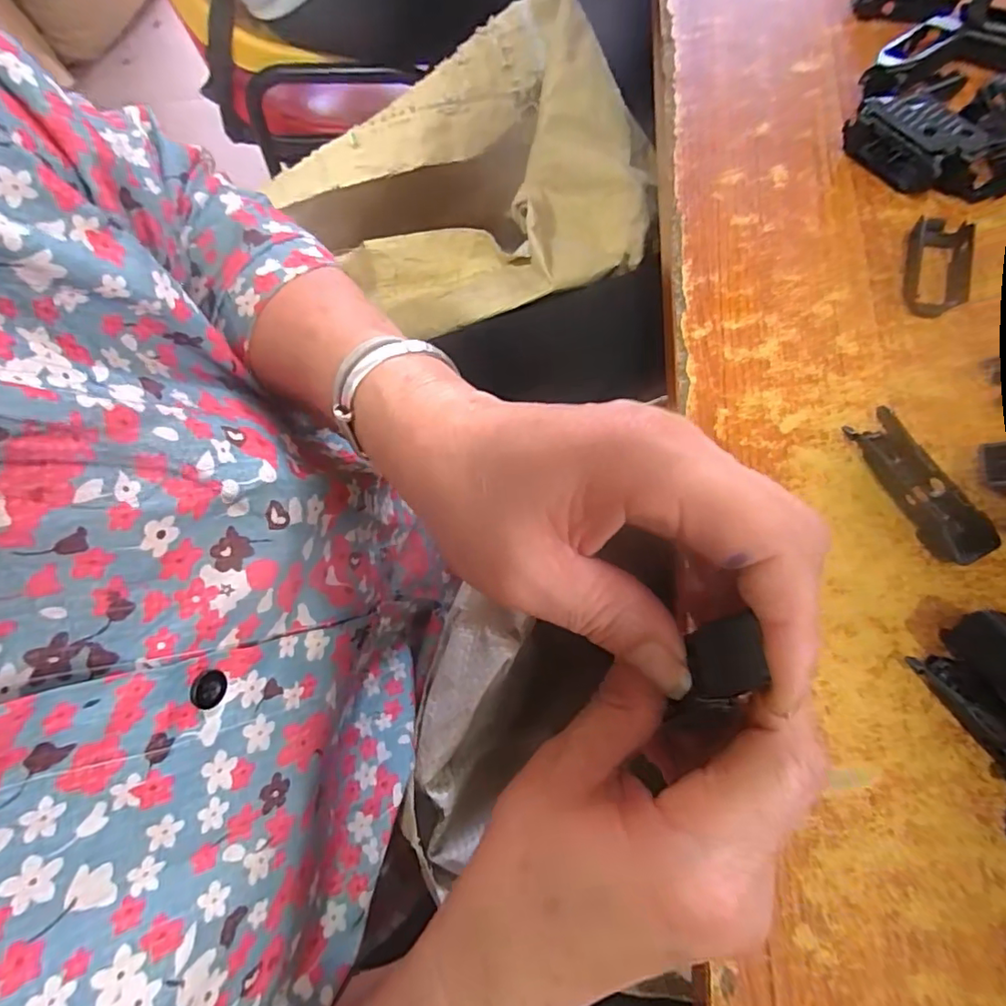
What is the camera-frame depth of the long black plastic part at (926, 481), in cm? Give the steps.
Edge pixels: (846, 425), (971, 564)
Actual span across the view ≈ 7.7 cm
Span in the image = sqrt((971 - 846)^2 + (564 - 425)^2) = 187 px
Focal length ≈ 550 px
Depth = focal length * actual span / span in the image = 550 * 7.7 / 187 = 22.6 cm
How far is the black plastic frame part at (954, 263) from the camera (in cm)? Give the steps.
Edge pixels: (935, 217), (935, 318)
Actual span across the view ≈ 4.7 cm
Span in the image = 318 - 217 = 101 px
Depth = focal length * actual span / span in the image = 550 * 4.7 / 101 = 25.6 cm
